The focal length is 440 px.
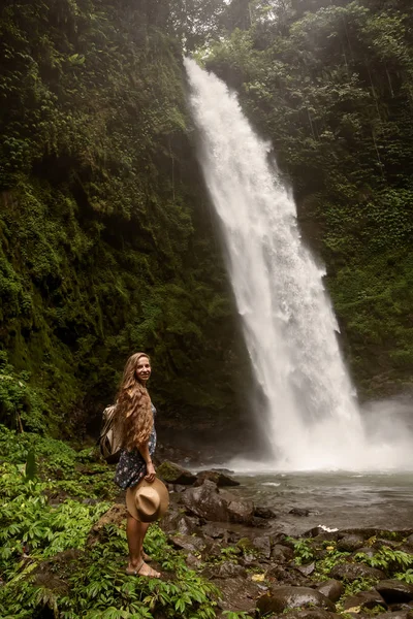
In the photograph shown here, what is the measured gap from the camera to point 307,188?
19.2 meters

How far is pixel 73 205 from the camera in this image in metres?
11.4

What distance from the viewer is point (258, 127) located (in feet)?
64.4

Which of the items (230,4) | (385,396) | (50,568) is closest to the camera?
(50,568)

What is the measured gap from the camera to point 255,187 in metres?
17.0

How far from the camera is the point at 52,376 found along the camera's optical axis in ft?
30.4

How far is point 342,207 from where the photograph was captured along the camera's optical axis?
61.7 ft

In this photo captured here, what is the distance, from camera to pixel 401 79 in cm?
2058

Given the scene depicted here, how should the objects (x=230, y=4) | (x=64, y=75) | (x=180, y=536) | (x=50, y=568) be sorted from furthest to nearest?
(x=230, y=4)
(x=64, y=75)
(x=180, y=536)
(x=50, y=568)

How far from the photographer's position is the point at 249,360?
45.2ft

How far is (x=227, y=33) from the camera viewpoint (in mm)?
26188

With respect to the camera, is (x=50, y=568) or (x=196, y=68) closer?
(x=50, y=568)

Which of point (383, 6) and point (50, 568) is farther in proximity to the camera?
point (383, 6)

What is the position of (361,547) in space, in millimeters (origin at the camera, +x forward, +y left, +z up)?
(4590, -1611, -2468)

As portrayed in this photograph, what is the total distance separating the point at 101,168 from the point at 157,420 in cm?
736

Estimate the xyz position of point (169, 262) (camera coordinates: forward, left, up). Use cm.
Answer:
(1399, 116, 148)

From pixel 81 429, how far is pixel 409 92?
66.5 ft

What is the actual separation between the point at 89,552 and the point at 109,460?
728mm

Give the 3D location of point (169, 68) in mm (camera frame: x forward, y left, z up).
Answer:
(17219, 1426, 9378)

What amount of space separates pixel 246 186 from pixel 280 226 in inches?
79.5

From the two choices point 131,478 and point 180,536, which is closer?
point 131,478

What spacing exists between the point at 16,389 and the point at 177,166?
10517mm

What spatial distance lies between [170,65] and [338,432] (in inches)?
588
